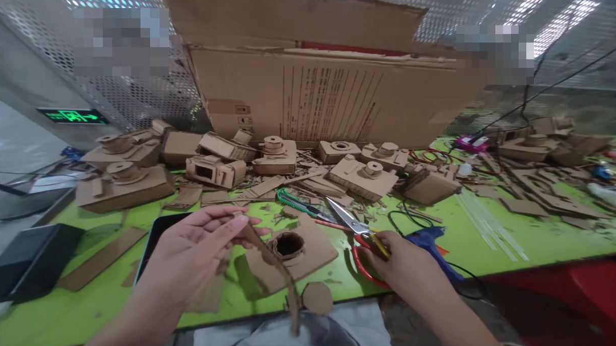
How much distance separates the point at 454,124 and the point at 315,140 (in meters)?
0.768

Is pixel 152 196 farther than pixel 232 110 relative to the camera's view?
No

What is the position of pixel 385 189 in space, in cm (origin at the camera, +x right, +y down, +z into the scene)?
(18.5, 5.2, 40.8)

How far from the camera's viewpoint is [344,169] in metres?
0.443

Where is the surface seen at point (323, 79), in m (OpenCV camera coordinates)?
(0.037, -0.301, 0.398)

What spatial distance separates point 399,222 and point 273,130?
1.541 feet

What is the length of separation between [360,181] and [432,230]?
0.203m

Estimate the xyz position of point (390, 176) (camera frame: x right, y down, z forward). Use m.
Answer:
(0.209, 0.010, 0.431)

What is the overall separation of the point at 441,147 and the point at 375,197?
0.545m

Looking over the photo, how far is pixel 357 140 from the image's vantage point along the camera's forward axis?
1.856 ft

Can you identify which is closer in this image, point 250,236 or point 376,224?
point 250,236

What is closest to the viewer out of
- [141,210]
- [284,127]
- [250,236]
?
[250,236]

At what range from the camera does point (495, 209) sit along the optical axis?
1.581 ft

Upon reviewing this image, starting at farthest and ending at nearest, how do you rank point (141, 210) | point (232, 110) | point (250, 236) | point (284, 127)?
point (284, 127) > point (232, 110) > point (141, 210) > point (250, 236)

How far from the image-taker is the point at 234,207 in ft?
0.665

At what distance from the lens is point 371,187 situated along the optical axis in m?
0.407

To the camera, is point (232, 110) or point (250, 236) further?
point (232, 110)

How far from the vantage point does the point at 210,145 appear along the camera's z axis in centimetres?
38.9

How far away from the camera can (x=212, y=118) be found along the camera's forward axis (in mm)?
447

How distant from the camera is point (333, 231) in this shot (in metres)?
0.367

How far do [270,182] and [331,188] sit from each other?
6.34 inches

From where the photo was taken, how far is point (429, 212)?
0.445 metres

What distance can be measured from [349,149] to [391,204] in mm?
231
